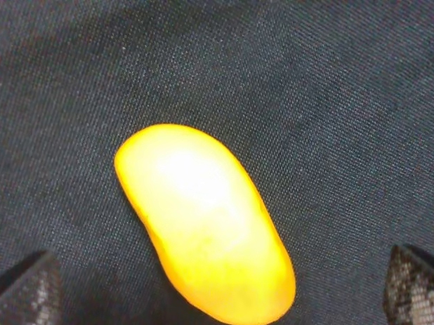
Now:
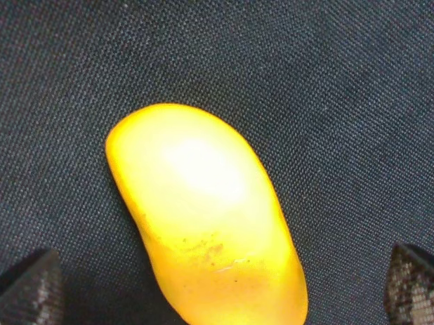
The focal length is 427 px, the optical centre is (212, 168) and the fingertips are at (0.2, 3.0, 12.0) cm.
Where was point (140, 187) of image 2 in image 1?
[142, 194]
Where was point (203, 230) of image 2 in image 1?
[194, 226]
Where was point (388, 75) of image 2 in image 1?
[354, 82]
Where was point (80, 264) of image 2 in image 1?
[104, 263]
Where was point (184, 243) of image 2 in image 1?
[180, 237]
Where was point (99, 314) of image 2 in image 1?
[123, 304]
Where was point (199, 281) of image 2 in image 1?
[196, 268]
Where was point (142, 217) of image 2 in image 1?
[146, 218]
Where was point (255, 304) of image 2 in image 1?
[244, 285]
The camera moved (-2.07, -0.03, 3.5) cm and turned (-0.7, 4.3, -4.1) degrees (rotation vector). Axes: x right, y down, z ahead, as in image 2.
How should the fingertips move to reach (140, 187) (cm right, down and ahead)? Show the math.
Match in image 1: (142, 194)
Lens distortion: small
With the camera's turn undone = (142, 194) rotated by (0.7, -4.3, 4.1) degrees = (107, 183)
Parallax in x = 107 − 140 = -33 px
Pixels from centre = 107 − 212 = -105 px
Depth = (focal length × move right − pixels from centre × move ahead) / parallax = (427 × (-2.07) − (-105) × 3.5) / (-33) = (-883.89 − (-367.5)) / (-33) = -516.39 / (-33) = 15.6 cm
Right of the camera = (x − centre x) × depth / focal length = (140 − 212) × 15.6 / 427 = -2.6 cm
Down from the camera = (y − centre y) × depth / focal length = (187 − 168) × 15.6 / 427 = 0.7 cm
Offset = (right, down, depth) − fingertips = (-2.6, 0.7, 15.6) − (0.2, 3.0, 12.0) = (-2.8, -2.3, 3.6) cm
Between the fingers? no
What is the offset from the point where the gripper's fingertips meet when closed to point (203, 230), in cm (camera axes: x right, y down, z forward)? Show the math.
Match in image 1: (194, 226)
Lens distortion: small
With the camera's turn undone = (194, 226) rotated by (0.7, -4.3, 4.1) degrees = (158, 218)
Parallax in x = 158 − 203 = -45 px
Pixels from centre = 158 − 212 = -54 px
Depth = (focal length × move right − pixels from centre × move ahead) / parallax = (427 × (-2.07) − (-54) × 3.5) / (-45) = (-883.89 − (-189)) / (-45) = -694.89 / (-45) = 15.4 cm
Right of the camera = (x − centre x) × depth / focal length = (203 − 212) × 15.4 / 427 = -0.3 cm
Down from the camera = (y − centre y) × depth / focal length = (230 − 168) × 15.4 / 427 = 2.2 cm
Offset = (right, down, depth) − fingertips = (-0.3, 2.2, 15.4) − (0.2, 3.0, 12.0) = (-0.5, -0.8, 3.4) cm
Between the fingers? no
